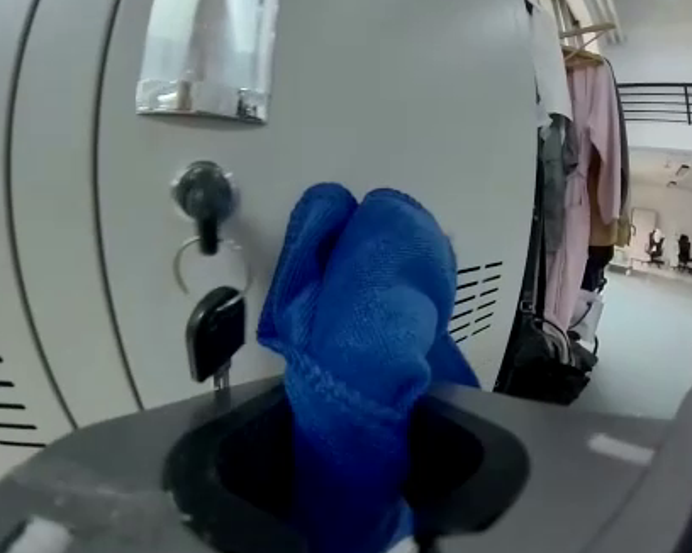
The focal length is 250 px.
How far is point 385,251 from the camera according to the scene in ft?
0.292

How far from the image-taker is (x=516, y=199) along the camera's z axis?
18.3cm

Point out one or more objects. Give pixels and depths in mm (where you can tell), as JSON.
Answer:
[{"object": "lock", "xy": [204, 190], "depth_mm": 67}, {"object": "clear label holder", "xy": [214, 9]}, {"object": "key", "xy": [214, 331]}]

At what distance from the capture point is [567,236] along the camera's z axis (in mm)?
681

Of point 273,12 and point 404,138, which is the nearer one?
point 273,12

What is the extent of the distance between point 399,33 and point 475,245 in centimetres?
13.4

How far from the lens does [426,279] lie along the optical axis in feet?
0.305

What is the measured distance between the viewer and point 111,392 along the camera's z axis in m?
0.073

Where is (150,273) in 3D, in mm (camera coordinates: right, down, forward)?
(-64, 1, 71)

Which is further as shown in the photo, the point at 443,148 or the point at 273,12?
the point at 443,148

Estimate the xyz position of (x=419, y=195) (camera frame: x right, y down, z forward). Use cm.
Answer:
(3.8, -4.0, 12.3)

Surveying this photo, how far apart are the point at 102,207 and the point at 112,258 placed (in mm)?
16

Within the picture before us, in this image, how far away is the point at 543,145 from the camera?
0.511 m

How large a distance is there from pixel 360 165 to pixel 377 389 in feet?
0.274

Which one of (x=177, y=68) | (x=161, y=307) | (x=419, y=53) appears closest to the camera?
(x=177, y=68)

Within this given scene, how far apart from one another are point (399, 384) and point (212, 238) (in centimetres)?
7.0

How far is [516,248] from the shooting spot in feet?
0.663

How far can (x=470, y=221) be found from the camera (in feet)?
0.501
